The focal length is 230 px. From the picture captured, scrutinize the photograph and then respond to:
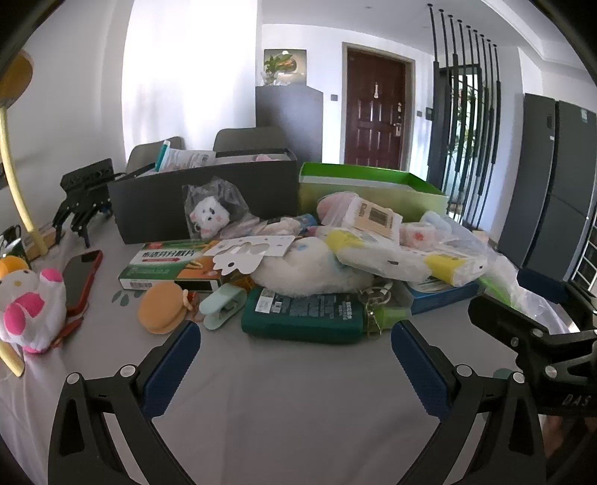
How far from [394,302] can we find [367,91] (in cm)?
308.5

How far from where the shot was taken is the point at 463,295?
0.198m

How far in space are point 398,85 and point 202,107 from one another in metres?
2.645

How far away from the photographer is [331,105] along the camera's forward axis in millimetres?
2306

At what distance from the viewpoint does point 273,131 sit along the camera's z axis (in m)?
1.126

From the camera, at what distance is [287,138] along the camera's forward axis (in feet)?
3.863

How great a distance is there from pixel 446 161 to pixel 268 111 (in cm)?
205.5

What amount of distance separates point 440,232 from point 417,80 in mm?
3204

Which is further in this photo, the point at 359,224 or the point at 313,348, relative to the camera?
the point at 359,224

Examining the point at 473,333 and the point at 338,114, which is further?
the point at 338,114

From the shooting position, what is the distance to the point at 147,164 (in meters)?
1.116

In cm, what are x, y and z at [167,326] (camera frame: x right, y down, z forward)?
(-11.3, 6.4, 17.1)

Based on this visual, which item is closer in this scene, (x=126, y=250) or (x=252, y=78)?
(x=126, y=250)

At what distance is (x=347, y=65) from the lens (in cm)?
206.3

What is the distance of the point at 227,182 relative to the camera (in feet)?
0.936

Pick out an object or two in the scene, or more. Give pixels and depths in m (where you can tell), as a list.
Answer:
- red-cased phone (80, 278)
- green medicine carton (168, 267): 0.230 m
- bagged white plush toy (208, 218): 0.280 m
- dark green pouch (305, 312): 0.174 m
- black box (267, 190): 0.308 m

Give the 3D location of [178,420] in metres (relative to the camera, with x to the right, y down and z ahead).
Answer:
(-0.081, 0.114, 0.110)

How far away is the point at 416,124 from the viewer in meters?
2.403
